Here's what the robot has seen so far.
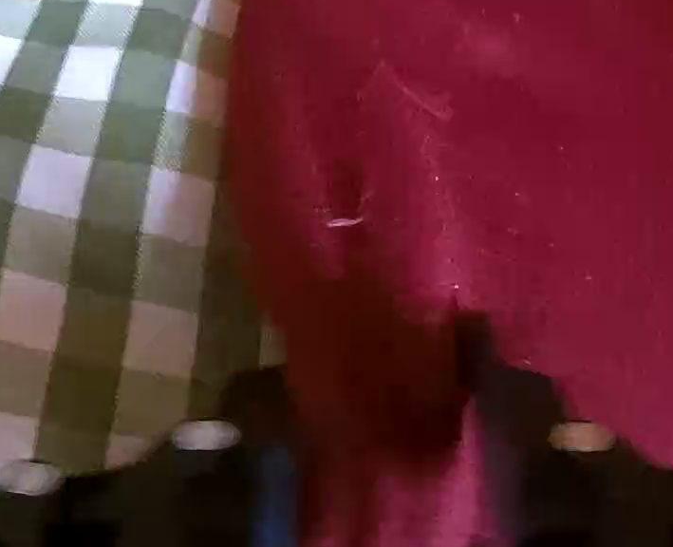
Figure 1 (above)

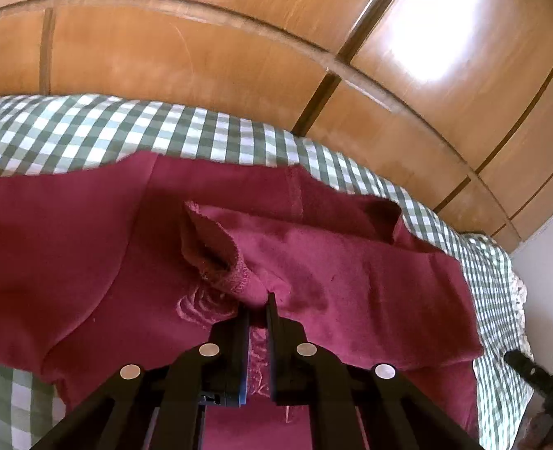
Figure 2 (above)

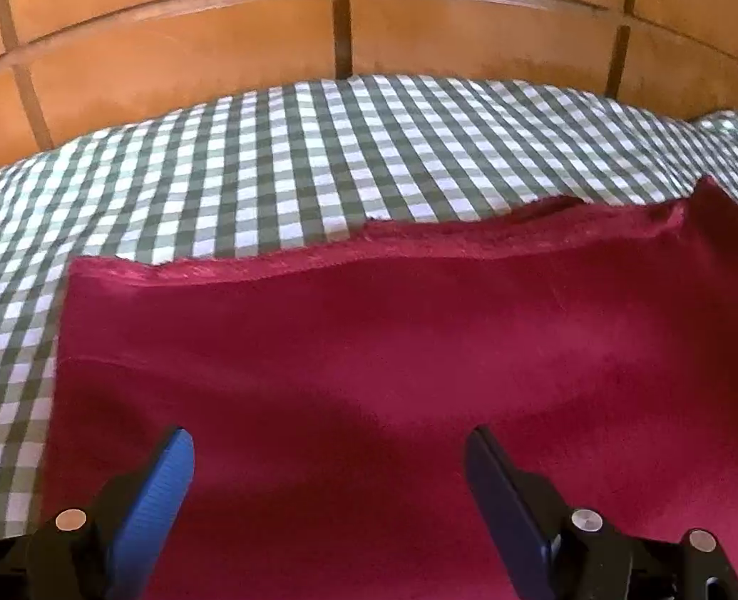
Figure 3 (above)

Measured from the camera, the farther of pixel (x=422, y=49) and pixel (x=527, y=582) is pixel (x=422, y=49).
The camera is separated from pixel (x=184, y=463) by 0.10m.
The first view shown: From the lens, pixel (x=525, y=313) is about 0.13m away.
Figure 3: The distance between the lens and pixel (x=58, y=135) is 0.43m.
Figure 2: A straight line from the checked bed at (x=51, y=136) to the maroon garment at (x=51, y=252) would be 0.14m long.
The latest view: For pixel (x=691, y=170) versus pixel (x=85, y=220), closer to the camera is pixel (x=85, y=220).
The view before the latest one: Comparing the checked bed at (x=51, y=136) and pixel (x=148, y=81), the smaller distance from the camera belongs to the checked bed at (x=51, y=136).
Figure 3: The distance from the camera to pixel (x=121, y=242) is 0.28m.
